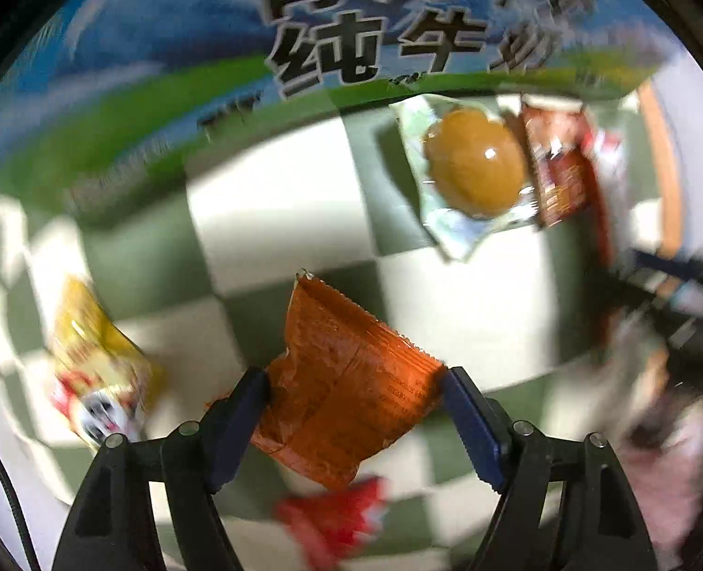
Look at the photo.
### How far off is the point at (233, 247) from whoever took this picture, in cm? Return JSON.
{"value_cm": 12.8}

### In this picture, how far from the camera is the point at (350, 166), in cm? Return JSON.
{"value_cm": 12.5}

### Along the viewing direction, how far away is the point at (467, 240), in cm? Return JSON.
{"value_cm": 11.8}

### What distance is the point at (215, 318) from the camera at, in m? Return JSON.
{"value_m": 0.130}

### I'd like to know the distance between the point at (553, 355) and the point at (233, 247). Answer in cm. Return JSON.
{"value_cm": 18.1}

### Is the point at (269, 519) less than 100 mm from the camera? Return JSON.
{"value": false}

